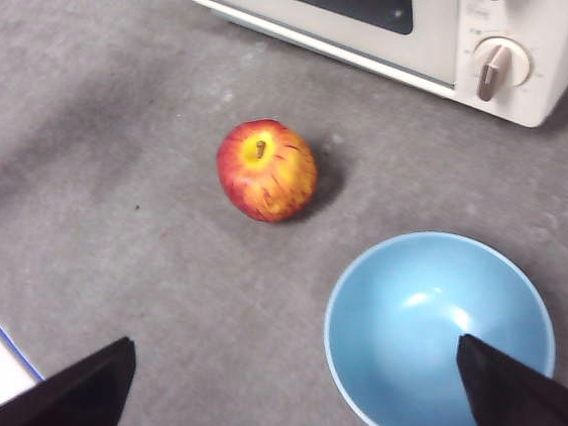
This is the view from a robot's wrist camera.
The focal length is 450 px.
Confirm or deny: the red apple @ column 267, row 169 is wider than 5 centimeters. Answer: Yes.
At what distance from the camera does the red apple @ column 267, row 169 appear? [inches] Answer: That's 12.5 inches.
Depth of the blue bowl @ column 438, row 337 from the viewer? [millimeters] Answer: It's about 299 millimeters away.
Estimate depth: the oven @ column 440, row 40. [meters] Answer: Roughly 0.308 meters from the viewpoint.
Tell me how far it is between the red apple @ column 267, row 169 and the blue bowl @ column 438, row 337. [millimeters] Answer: Roughly 162 millimeters.
